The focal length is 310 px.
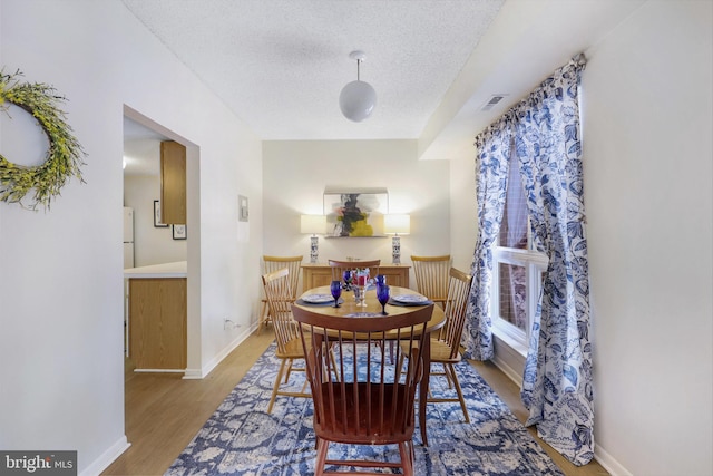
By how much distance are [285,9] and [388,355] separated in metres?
2.87

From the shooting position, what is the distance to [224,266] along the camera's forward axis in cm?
327

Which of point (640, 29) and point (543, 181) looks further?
point (543, 181)

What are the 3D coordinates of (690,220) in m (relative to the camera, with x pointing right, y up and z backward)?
(1.32, 0.07, -1.25)

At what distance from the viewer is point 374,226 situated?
436cm

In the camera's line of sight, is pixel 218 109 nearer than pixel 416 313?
No

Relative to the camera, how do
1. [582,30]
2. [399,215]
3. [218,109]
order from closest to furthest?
[582,30] → [218,109] → [399,215]

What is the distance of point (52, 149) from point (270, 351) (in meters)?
2.58

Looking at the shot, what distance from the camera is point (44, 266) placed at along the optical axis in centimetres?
138

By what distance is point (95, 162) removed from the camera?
1.64 m

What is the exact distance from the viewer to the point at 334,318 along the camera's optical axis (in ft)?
4.04

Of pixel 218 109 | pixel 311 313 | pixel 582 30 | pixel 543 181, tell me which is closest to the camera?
pixel 311 313

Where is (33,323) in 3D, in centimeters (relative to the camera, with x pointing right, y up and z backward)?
(-137, -36, -133)

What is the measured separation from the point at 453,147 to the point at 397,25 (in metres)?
2.02

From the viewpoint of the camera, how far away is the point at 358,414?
52.4 inches

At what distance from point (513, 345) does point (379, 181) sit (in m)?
2.62

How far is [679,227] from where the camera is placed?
1.29 m

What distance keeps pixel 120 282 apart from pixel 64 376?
54 centimetres

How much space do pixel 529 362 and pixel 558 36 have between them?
1994 mm

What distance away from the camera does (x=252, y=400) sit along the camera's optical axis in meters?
2.37

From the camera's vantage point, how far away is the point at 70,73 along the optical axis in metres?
1.50

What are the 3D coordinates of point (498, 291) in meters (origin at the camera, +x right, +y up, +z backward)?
(1.52, -0.57, -3.36)

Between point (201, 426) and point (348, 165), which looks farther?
point (348, 165)
